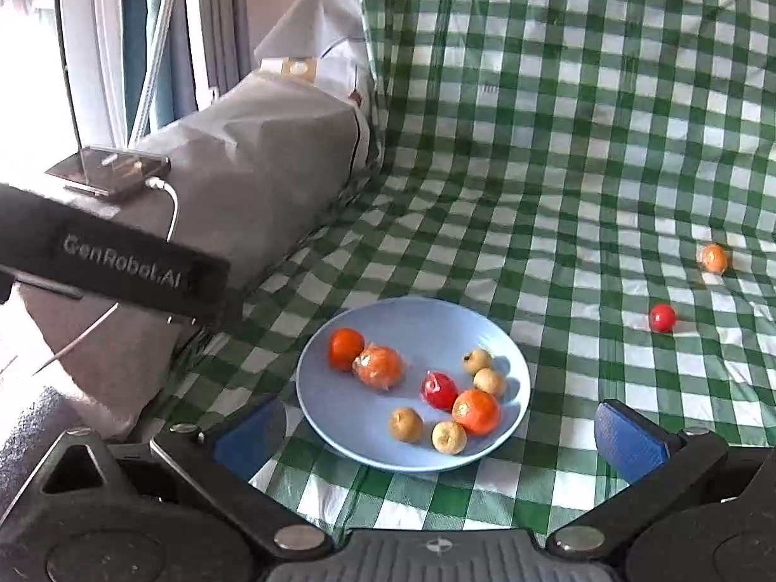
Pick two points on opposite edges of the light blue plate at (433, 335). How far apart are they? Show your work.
True size ~ 19.3 cm
Edge pixels: (296, 385), (529, 385)
Size in pixels = 529 - 296 = 233 px
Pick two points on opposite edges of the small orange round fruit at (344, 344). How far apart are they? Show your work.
True size ~ 3.7 cm
Edge pixels: (331, 366), (354, 330)
Size in pixels = sqrt((354 - 331)**2 + (366 - 330)**2) = 43 px
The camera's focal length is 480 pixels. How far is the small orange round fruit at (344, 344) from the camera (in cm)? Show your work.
Distance from the camera = focal length * true size / size in pixels = 480 * 3.7 / 43 = 41.3 cm
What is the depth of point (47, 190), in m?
0.336
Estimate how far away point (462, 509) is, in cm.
31.8
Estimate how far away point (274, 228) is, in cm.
50.0
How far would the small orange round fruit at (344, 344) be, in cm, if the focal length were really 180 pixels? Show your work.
Distance from the camera = focal length * true size / size in pixels = 180 * 3.7 / 43 = 15.5 cm
